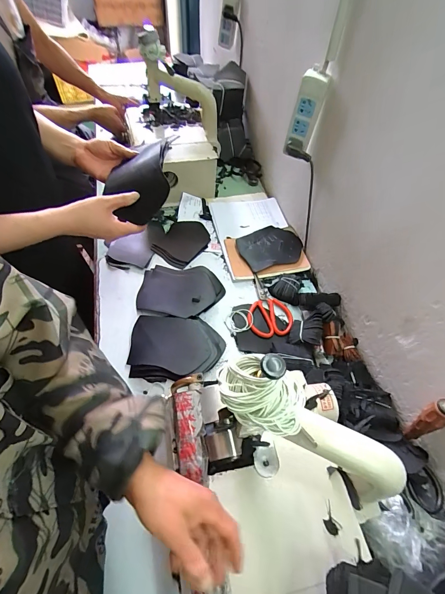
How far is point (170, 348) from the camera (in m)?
0.65
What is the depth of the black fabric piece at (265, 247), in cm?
83.8
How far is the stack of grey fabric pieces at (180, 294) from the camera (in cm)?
74.6
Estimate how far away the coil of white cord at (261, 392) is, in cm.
29.8
